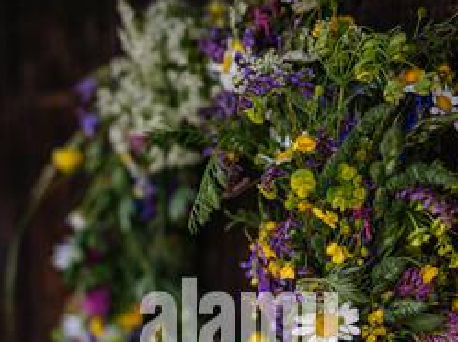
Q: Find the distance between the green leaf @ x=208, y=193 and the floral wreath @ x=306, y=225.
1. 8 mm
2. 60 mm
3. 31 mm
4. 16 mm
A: 2
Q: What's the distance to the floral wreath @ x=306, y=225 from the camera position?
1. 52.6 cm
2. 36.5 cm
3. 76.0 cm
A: 3
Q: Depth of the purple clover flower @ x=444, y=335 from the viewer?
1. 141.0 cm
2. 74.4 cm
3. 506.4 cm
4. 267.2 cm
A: 2
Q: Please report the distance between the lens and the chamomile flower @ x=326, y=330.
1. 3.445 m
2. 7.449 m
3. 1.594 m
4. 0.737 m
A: 4
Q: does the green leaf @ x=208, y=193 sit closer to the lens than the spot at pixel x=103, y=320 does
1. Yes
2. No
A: 1
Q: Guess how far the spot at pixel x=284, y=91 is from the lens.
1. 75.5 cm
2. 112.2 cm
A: 1
